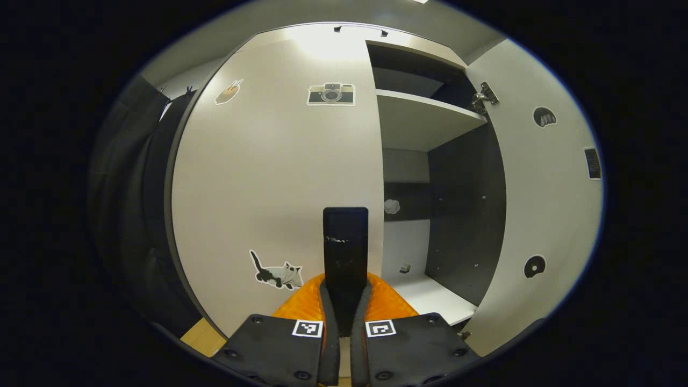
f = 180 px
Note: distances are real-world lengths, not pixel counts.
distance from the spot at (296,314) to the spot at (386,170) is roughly 47.7 cm
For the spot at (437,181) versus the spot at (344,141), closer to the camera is the spot at (344,141).
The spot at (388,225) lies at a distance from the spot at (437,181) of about 20.8 cm.
